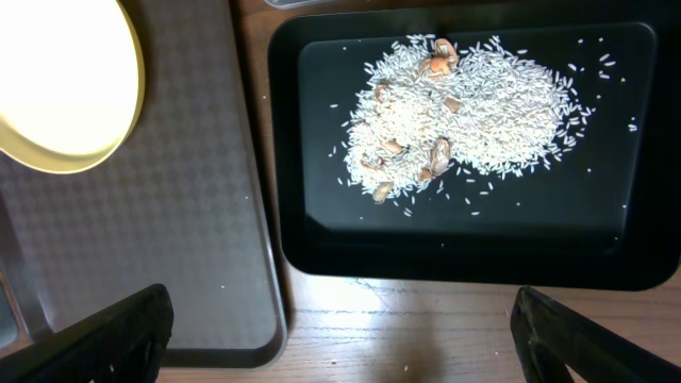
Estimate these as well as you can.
**In the direction the fingers point, how far is the yellow plate at 71,64 ahead of the jaws?
(1) 109.9 cm
(2) 24.4 cm
(3) 11.5 cm
(4) 51.8 cm**
2

**Where do I need to move, side to side and up and down, to be pointing at the yellow plate at 71,64?
(1) 23.4 cm to the right, 4.7 cm up
(2) 23.4 cm to the left, 4.7 cm down
(3) 23.4 cm to the left, 4.7 cm up
(4) 23.4 cm to the right, 4.7 cm down**
3

